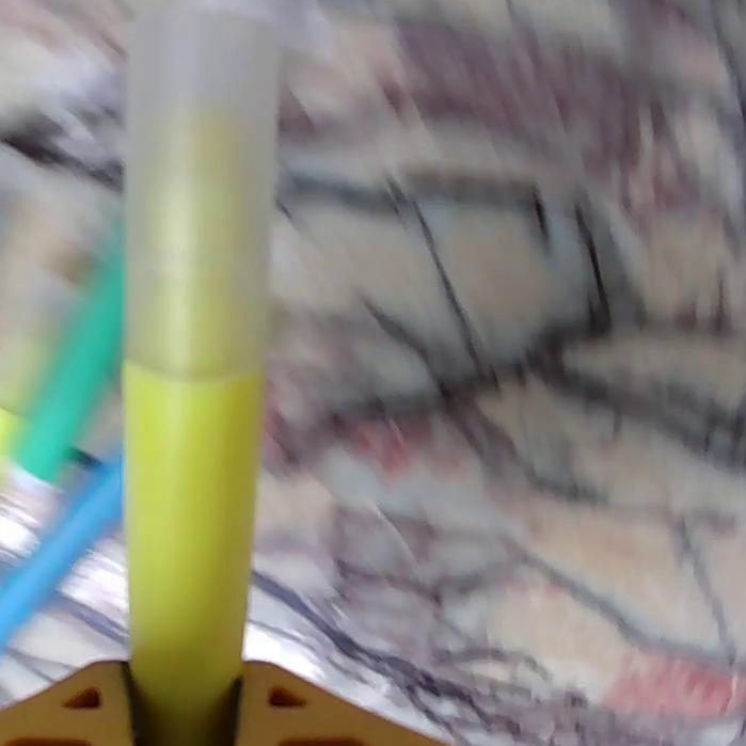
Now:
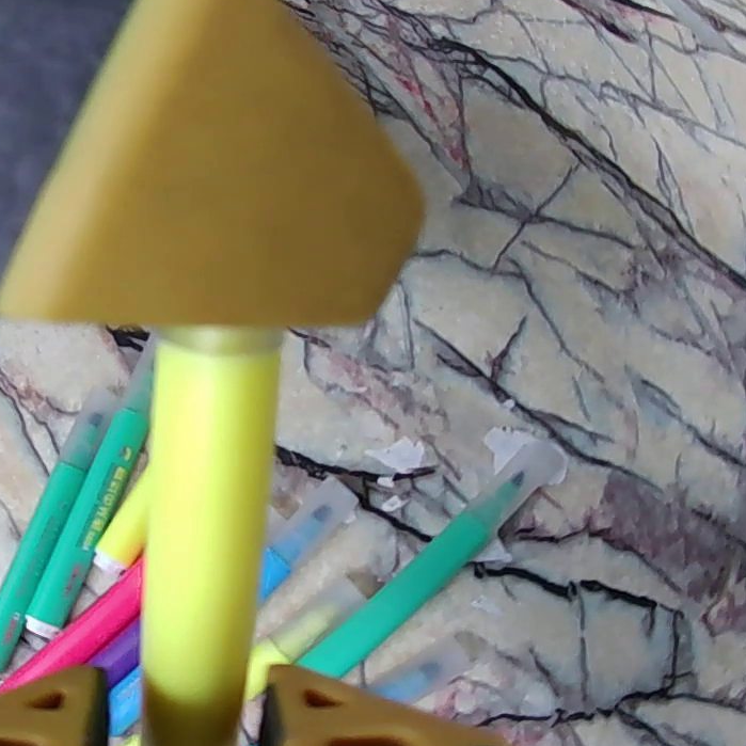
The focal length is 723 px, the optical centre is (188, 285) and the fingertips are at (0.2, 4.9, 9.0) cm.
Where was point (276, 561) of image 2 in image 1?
out of view
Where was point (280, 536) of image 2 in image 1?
out of view
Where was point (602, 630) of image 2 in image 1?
[467, 250]
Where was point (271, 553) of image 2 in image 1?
out of view
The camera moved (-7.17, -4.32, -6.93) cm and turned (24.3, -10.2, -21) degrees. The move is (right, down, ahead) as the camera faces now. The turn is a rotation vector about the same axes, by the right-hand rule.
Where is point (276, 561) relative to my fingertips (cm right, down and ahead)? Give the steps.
Same point in image 1: out of view, so can't triangulate
Depth ≈ 24.1 cm
Right of the camera ≈ 3.2 cm
Down from the camera ≈ 9.8 cm
Offset = (right, down, depth) − fingertips = (3.2, 9.8, 24.1) − (0.2, 4.9, 9.0) = (3.0, 4.9, 15.1) cm
Between the fingers? no
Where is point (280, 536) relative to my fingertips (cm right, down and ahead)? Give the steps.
Same point in image 1: out of view, so can't triangulate
Depth ≈ 24.7 cm
Right of the camera ≈ 3.3 cm
Down from the camera ≈ 9.1 cm
Offset = (right, down, depth) − fingertips = (3.3, 9.1, 24.7) − (0.2, 4.9, 9.0) = (3.1, 4.2, 15.7) cm
Between the fingers? no
